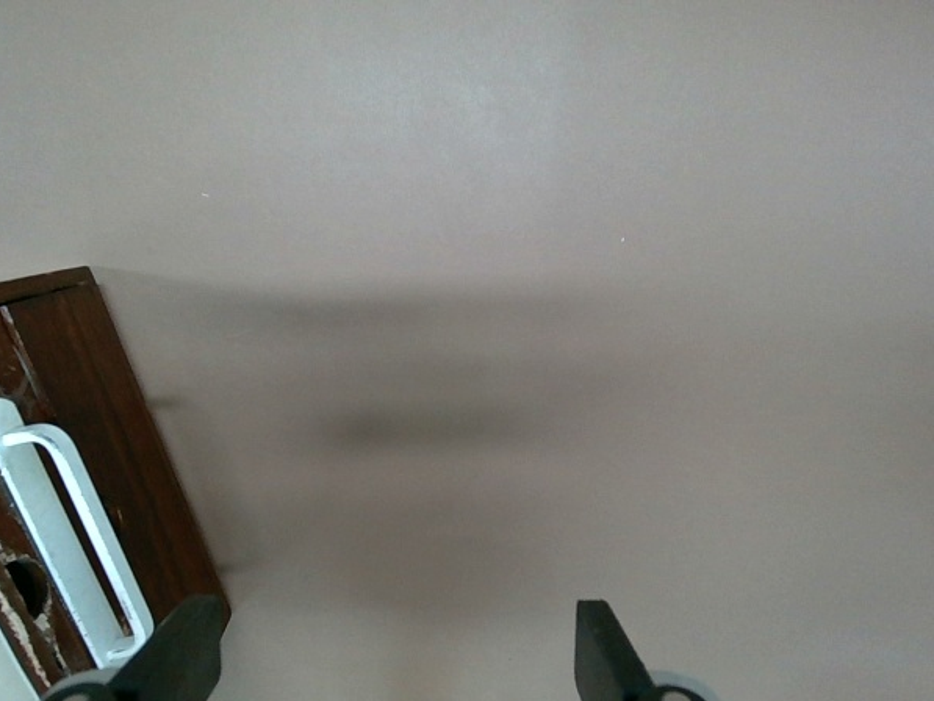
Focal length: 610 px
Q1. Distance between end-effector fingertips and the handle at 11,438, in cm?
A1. 31.1 cm

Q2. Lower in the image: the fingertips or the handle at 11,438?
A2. the fingertips

